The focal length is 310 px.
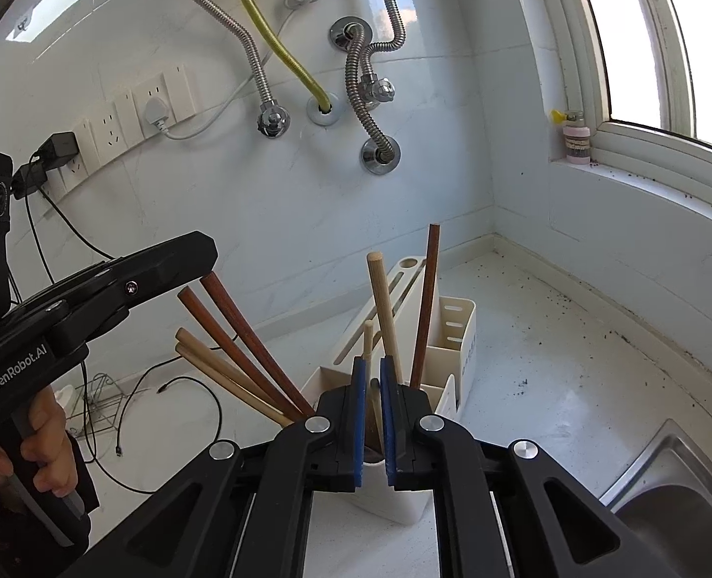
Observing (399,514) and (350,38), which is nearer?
(399,514)

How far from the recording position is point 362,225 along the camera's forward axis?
504 millimetres

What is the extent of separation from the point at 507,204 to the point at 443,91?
24.5 cm

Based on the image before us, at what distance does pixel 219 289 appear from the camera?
0.131 m

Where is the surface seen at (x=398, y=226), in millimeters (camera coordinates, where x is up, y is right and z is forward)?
(109, 74, 523)

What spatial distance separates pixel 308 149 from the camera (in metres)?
0.419

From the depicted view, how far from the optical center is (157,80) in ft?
0.946

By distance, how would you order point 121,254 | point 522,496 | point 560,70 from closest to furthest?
1. point 522,496
2. point 560,70
3. point 121,254

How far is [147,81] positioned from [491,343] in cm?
63.4

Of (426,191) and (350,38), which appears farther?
(426,191)

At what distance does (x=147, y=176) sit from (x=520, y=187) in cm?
61.2

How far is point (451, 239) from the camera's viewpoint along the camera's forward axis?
1.865 feet

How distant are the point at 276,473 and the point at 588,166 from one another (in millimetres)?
497

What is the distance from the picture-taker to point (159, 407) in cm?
45.3

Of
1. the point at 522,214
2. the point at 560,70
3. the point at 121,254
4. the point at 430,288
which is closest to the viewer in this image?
the point at 430,288

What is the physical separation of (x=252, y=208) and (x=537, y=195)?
0.463m

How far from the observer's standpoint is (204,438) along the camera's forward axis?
14.84 inches

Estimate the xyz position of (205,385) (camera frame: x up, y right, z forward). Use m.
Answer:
(-0.170, -0.268, 0.477)

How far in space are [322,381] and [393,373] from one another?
119 millimetres

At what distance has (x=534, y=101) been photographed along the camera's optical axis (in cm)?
33.8

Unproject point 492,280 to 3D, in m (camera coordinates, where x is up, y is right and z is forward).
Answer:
(0.016, 0.249, 0.521)

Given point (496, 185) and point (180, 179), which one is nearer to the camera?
point (180, 179)

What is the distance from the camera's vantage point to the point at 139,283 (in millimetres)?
95
